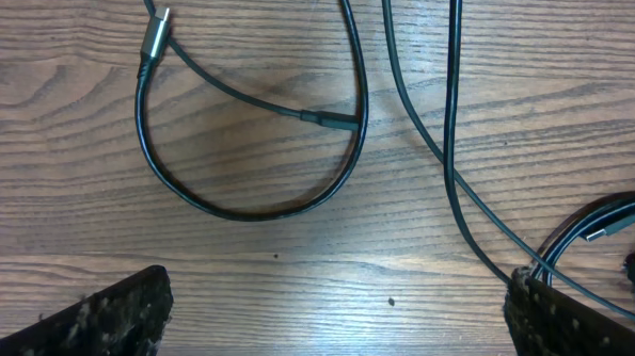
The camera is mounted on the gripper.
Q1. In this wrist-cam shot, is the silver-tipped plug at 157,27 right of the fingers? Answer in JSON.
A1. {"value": false}

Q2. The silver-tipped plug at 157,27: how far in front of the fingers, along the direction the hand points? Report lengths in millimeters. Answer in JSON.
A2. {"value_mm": 134}

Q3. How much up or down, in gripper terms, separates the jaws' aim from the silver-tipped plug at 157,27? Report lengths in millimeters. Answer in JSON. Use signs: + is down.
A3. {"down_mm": -57}

